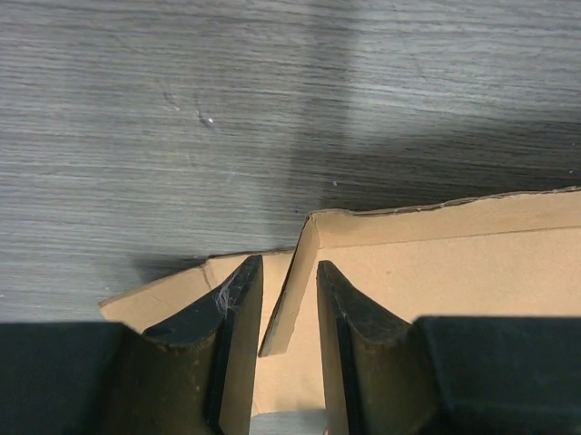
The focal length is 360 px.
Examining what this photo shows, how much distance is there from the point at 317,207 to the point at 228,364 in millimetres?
122

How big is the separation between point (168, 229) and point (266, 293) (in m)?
0.07

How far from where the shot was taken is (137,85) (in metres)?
0.15

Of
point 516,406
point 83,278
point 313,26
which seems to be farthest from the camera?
point 83,278

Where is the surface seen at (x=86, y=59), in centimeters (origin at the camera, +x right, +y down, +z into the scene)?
(-8.3, -6.5, 14.3)

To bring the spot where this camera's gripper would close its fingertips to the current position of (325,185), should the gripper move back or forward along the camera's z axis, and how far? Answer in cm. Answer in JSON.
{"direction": "forward", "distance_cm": 2.7}

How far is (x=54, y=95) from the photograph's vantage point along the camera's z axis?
0.15m

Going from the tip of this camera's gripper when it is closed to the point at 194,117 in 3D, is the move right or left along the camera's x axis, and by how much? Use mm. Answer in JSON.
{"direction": "left", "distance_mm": 40}

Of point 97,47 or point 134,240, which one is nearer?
point 97,47

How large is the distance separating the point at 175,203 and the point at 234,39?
8.6 centimetres

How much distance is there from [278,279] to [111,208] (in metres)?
0.10

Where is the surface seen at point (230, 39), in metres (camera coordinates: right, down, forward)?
(-0.024, -0.071, 0.139)

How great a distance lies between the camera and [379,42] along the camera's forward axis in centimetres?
13.9

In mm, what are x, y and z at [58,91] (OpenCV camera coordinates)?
(-100, -55, 151)

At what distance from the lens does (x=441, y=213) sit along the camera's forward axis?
18.4 cm

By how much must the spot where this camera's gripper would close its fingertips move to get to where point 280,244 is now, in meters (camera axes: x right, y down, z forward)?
(-0.004, -0.003, 0.049)

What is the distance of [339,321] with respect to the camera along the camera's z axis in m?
0.08

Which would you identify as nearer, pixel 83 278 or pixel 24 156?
pixel 24 156

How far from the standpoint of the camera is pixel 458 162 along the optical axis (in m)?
0.17

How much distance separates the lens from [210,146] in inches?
6.50

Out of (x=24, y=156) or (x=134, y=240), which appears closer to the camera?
(x=24, y=156)

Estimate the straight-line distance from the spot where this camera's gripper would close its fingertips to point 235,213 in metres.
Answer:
0.05

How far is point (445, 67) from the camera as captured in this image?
144mm

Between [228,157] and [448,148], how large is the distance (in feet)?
0.34

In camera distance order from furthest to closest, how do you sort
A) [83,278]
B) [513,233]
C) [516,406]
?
[83,278] > [513,233] > [516,406]

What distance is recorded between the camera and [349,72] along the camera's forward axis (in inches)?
5.74

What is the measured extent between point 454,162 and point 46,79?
0.18 metres
